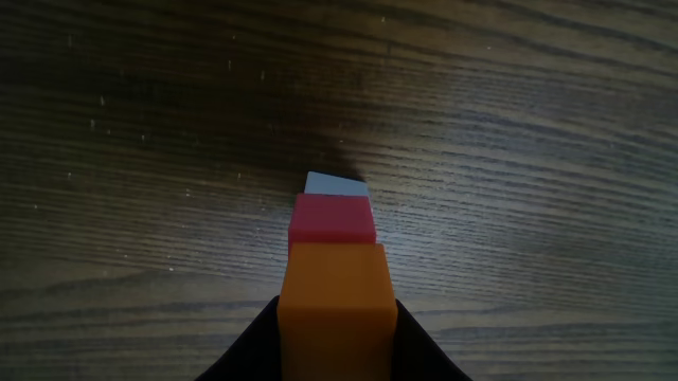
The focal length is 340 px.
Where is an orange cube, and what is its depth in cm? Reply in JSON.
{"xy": [336, 296], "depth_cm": 8.1}
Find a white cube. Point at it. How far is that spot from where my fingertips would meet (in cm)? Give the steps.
Where the fingertips would meet: pixel (332, 318), depth ≈ 9.6 cm
White cube: pixel (336, 186), depth ≈ 14.5 cm
Forward = object depth − fingertip depth = 14.5 − 9.6 = 4.9 cm
Right of the fingertips ≈ 0.2 cm
Down from the fingertips ≈ -3.8 cm
Total distance = √(forward² + right² + down²) = √(4.9² + 0.2² + (-3.8)²) = 6.2 cm
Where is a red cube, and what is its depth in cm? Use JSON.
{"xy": [331, 221], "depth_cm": 11.2}
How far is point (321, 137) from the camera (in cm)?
14.2
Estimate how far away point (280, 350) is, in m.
0.08
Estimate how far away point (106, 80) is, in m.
0.13
